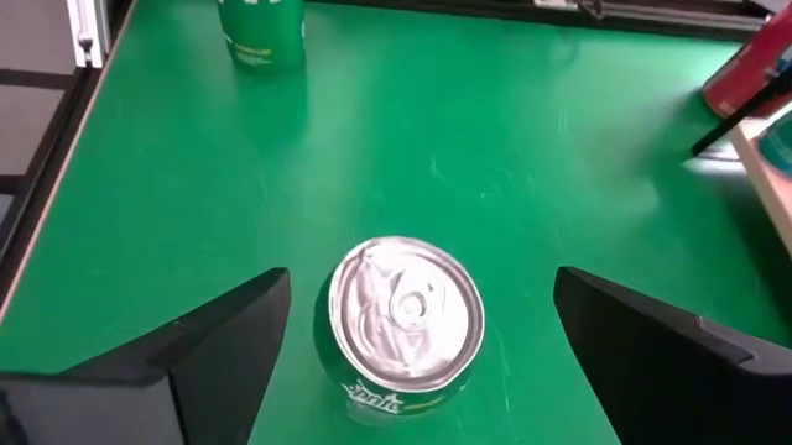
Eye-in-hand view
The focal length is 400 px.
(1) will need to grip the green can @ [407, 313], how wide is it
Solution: About 6.0 centimeters.
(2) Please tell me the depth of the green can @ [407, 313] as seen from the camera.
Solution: About 13.4 centimeters.
